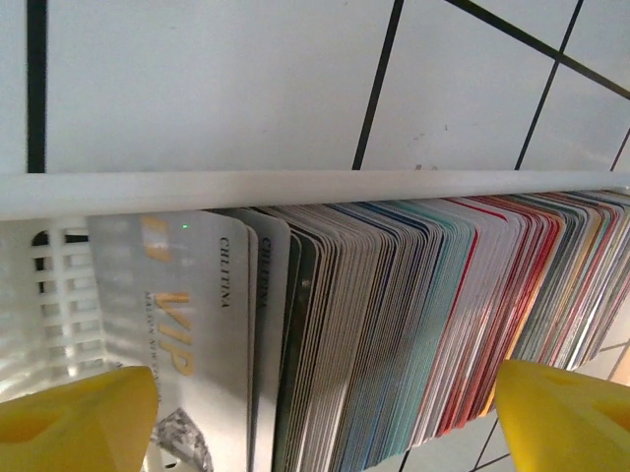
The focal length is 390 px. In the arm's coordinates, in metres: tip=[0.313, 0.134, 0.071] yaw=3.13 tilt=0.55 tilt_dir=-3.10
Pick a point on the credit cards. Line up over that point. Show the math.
Credit cards: pixel (395, 324)
Going straight down, the gripper lands at: (319, 379)
Error right in the image ~ 0.024 m
Error up in the image ~ 0.007 m
Image right, in the arm's axes = (cos(yaw), sin(yaw)) = (cos(3.13), sin(3.13)) = (-1.000, 0.012)
Image up, in the arm's axes = (-sin(yaw), cos(yaw)) = (-0.012, -1.000)
Move = error right * image right + error up * image up = 0.024 * (-1.000, 0.012) + 0.007 * (-0.012, -1.000) = (-0.024, -0.007) m
New position = tip + move = (0.313, 0.134) + (-0.024, -0.007) = (0.289, 0.127) m
Distance to move = sqrt((-0.024)**2 + (-0.007)**2) = 0.025 m
Lined up to begin with (within 0.02 m)? 0.025 >= 0.02, so no
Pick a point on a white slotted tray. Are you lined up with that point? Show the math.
White slotted tray: pixel (296, 184)
Going straight down, the gripper lands at: (319, 379)
Error right in the image ~ 0.005 m, after correcting for the viewing angle (in raw pixels, the point is left of the landing spot)
Error up in the image ~ 0.045 m
Image right, in the arm's axes = (cos(yaw), sin(yaw)) = (cos(3.13), sin(3.13)) = (-1.000, 0.012)
Image up, in the arm's axes = (-sin(yaw), cos(yaw)) = (-0.012, -1.000)
Move = error right * image right + error up * image up = 0.005 * (-1.000, 0.012) + 0.045 * (-0.012, -1.000) = (-0.006, -0.045) m
New position = tip + move = (0.313, 0.134) + (-0.006, -0.045) = (0.307, 0.089) m
Distance to move = sqrt((-0.006)**2 + (-0.045)**2) = 0.045 m
Lined up (within 0.02 m)? 0.045 >= 0.02, so no
